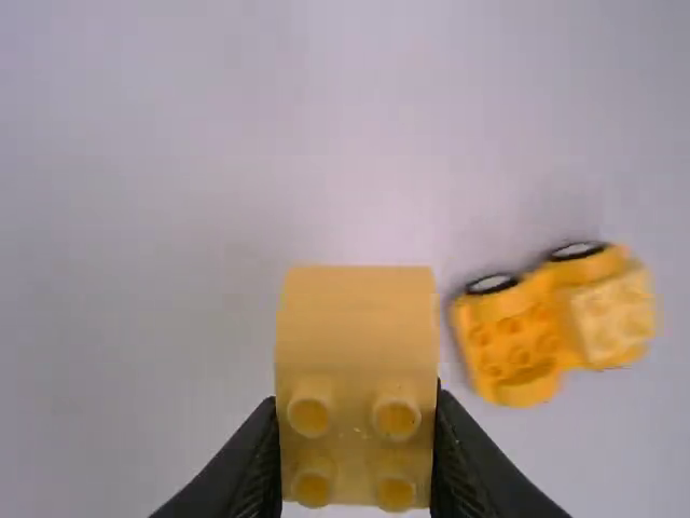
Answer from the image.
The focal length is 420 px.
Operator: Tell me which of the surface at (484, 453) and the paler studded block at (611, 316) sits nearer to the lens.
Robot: the surface at (484, 453)
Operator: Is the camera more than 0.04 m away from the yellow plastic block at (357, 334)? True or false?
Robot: true
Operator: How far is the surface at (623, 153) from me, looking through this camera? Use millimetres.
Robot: 227 mm
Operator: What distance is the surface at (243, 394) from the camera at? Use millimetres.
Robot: 199 mm
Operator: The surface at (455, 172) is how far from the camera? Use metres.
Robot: 0.211 m
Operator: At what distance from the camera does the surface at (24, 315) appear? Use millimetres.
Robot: 181 mm
